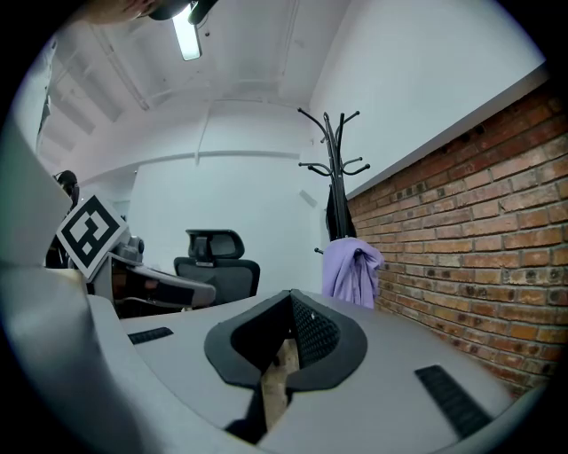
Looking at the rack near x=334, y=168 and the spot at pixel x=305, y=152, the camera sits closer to the rack near x=334, y=168.
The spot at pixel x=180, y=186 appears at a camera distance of 1.3 metres.
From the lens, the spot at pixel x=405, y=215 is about 0.6 metres away.
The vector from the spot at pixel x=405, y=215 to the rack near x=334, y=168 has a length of 0.5 metres.
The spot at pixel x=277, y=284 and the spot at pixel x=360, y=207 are 1.1 metres apart.
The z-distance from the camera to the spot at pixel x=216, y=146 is 1.4 metres.
